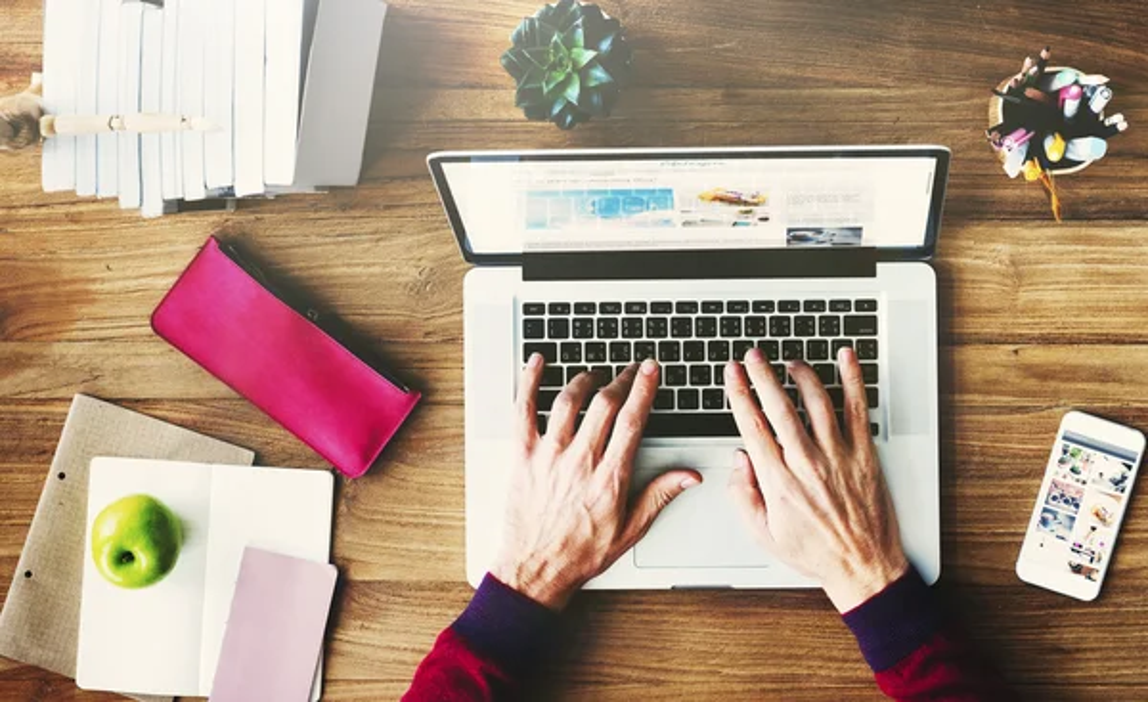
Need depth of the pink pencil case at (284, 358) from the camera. Its depth is about 111.6 centimeters.
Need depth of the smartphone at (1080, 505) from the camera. Its depth is about 109.4 centimeters.
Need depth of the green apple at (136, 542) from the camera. Its depth is about 110.8 centimeters.
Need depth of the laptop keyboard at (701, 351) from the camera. Its depth is about 108.0 centimeters.
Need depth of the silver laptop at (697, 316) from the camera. Its depth is about 107.9 centimeters.
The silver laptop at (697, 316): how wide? 35.4 centimeters
